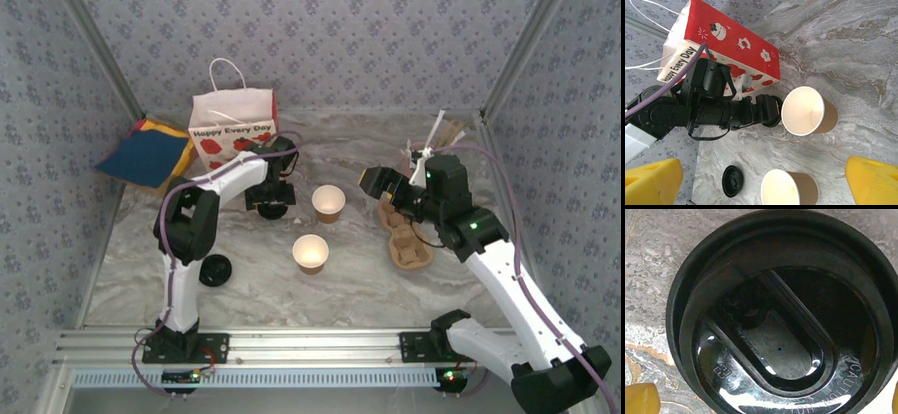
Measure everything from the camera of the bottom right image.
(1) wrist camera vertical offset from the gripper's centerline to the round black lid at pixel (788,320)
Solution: 0.023 metres up
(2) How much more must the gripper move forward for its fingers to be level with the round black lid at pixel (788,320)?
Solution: 0.012 metres
